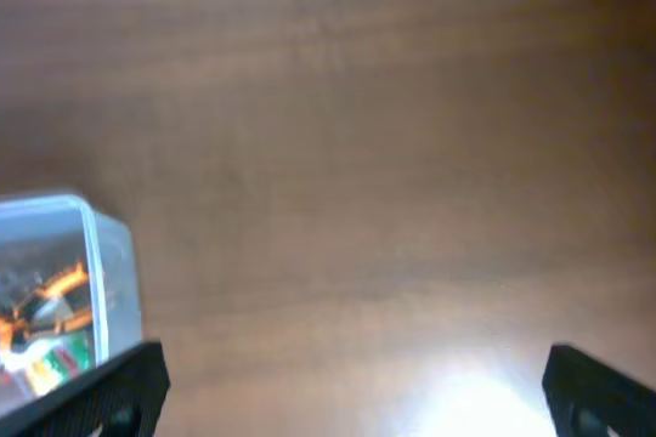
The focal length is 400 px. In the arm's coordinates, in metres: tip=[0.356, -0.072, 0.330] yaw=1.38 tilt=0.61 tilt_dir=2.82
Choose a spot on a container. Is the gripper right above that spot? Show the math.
Container: at (54, 315)
Spot straight below the gripper: (323, 302)
Offset right in the image ≈ -0.252 m
Offset up in the image ≈ -0.012 m
Image right, in the arm's axes = (cos(yaw), sin(yaw)) = (cos(1.38), sin(1.38)) = (0.190, 0.982)
Image up, in the arm's axes = (-sin(yaw), cos(yaw)) = (-0.982, 0.190)
Move = offset right * image right + offset up * image up = -0.252 * (0.190, 0.982) + (-0.012) * (-0.982, 0.190) = (-0.036, -0.250) m
New position = tip + move = (0.356, -0.072) + (-0.036, -0.250) = (0.320, -0.322) m
Distance to move = sqrt((-0.036)^2 + (-0.250)^2) = 0.253 m
Lined up (within 0.02 m)? 0.253 >= 0.02, so no
